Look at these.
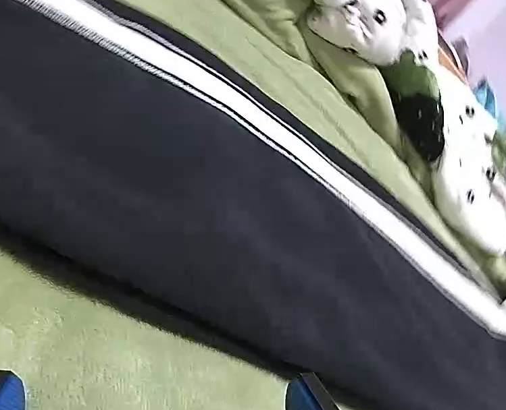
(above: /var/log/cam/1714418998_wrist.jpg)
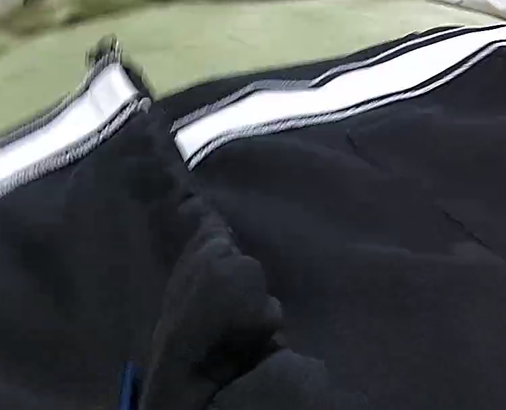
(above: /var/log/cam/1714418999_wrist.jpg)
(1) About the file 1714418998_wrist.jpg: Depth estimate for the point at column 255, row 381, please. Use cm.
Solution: approx. 14.9 cm
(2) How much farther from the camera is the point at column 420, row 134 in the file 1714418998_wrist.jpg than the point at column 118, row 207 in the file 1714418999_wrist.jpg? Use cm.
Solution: 57.1 cm
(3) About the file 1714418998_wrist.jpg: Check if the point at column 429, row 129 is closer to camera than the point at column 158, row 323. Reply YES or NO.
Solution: NO
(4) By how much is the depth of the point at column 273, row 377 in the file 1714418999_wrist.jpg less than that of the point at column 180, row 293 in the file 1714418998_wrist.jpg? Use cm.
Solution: 4.2 cm
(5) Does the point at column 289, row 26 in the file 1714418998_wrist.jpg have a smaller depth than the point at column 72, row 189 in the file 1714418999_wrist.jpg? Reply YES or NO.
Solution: NO
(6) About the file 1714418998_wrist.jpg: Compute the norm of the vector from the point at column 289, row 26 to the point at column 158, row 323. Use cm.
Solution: approx. 61.3 cm
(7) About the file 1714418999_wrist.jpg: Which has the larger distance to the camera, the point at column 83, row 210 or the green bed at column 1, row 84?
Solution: the green bed at column 1, row 84
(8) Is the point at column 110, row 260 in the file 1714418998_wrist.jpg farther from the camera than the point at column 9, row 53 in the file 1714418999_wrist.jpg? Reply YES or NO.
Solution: NO
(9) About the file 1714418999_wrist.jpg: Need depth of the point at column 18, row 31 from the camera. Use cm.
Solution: approx. 58.1 cm
